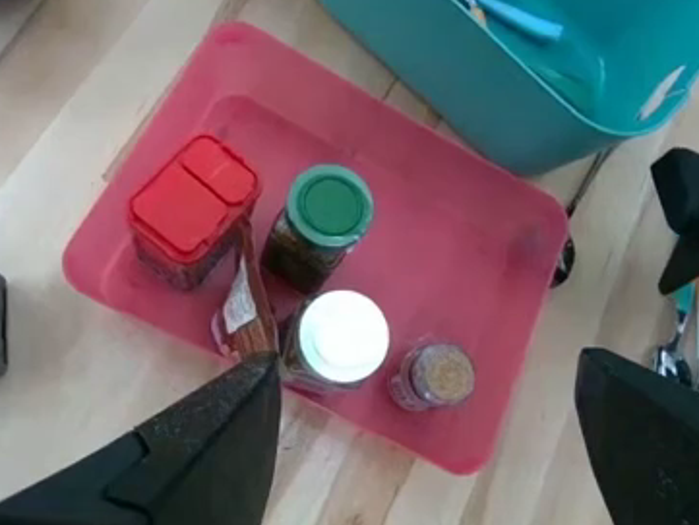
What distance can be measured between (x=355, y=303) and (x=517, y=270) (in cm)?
17.5

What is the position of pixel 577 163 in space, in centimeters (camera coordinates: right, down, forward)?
(18.3, -7.9, 49.5)

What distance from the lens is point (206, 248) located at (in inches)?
12.78

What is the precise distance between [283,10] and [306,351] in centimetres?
28.3

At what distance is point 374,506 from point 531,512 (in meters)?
0.110

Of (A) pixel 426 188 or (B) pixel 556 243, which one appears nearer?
(B) pixel 556 243

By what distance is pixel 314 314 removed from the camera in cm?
30.1

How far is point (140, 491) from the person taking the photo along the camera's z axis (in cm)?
6.2

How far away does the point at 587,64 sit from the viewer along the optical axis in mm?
508

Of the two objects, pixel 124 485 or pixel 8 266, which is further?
pixel 8 266

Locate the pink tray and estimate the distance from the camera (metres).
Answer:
(504,229), 0.445 metres

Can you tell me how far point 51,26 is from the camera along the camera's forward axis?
417 mm

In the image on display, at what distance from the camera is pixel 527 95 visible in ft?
1.208

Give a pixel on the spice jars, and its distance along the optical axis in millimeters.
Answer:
(330, 219), 315 millimeters

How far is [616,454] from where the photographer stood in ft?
0.296

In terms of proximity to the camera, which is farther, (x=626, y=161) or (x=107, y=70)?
(x=626, y=161)

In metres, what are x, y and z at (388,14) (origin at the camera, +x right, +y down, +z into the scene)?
(0.025, -0.161, 0.406)

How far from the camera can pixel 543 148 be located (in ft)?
1.309

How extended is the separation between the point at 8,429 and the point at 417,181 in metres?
0.294
